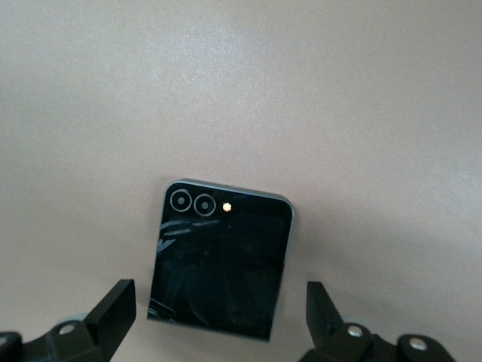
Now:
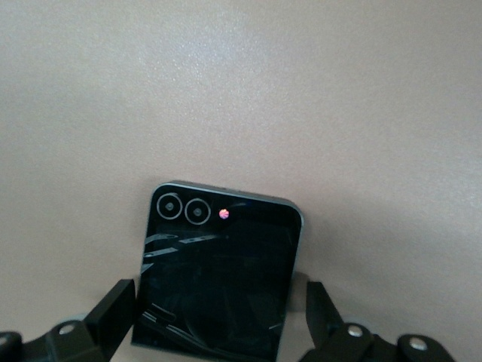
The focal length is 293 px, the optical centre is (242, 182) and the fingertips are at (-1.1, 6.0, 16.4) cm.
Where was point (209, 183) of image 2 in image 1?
[214, 181]
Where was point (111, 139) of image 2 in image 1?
[129, 143]
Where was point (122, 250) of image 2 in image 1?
[138, 239]
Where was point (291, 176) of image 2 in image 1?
[284, 175]
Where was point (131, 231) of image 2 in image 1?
[146, 222]
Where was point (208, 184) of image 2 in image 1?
[213, 182]
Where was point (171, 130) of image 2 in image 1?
[181, 136]
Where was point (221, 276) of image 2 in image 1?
[225, 260]
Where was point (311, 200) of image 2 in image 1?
[301, 196]
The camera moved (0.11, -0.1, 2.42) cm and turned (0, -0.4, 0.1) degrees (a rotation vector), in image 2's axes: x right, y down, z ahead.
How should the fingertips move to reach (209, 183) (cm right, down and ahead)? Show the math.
In image 1: (214, 181)
Lens distortion: small
Corrected for the turn = (214, 181) rotated by (0, 0.4, -0.1) degrees = (216, 181)
Disparity in x = 216 - 209 = 7 px, too small to triangulate
Depth: about 14.8 cm
Right of the camera = (x - centre x) * depth / focal length = (209 - 242) * 14.8 / 293 = -1.7 cm
Down from the camera = (y - centre y) * depth / focal length = (183 - 182) * 14.8 / 293 = 0.1 cm
Offset = (right, down, depth) - fingertips = (-1.7, 0.1, 14.8) - (-1.1, 6.0, 16.4) = (-0.6, -5.9, -1.6) cm
Would the fingertips close on that exact spot? no
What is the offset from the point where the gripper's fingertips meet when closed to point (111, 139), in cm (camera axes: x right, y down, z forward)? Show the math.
In image 1: (129, 143)
Lens distortion: small
Corrected for the turn = (129, 143) rotated by (0, 0.4, -0.1) degrees = (131, 143)
Disparity in x = 131 - 111 = 20 px
Pixels from centre = 131 - 242 = -111 px
Depth = (focal length * move right - pixels from centre * move ahead) / disparity = (293 * 0.11 - (-111) * 2.42) / 20 = (32.23 - (-268.62)) / 20 = 300.85 / 20 = 15.0 cm
Right of the camera = (x - centre x) * depth / focal length = (111 - 242) * 15.0 / 293 = -6.7 cm
Down from the camera = (y - centre y) * depth / focal length = (139 - 182) * 15.0 / 293 = -2.2 cm
Offset = (right, down, depth) - fingertips = (-6.7, -2.2, 15.0) - (-1.1, 6.0, 16.4) = (-5.6, -8.2, -1.4) cm
Would the fingertips close on that exact spot? no
